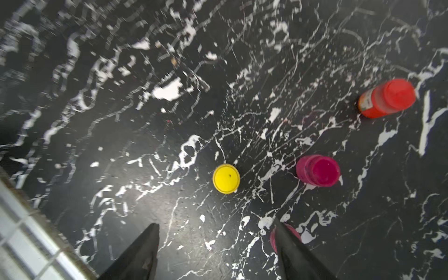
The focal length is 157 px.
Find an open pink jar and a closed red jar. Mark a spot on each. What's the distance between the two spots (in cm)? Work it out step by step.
Open pink jar: at (317, 170), depth ≈ 16.8 cm
Closed red jar: at (388, 98), depth ≈ 17.2 cm
Difference across the image ≈ 10.9 cm
Depth difference = 17.2 − 16.8 = 0.4 cm
Total distance = √(difference across the image² + depth difference²) = √(10.9² + 0.4²) = 10.9 cm
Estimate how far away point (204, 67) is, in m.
0.217
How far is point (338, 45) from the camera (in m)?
0.215
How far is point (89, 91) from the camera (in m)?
0.218
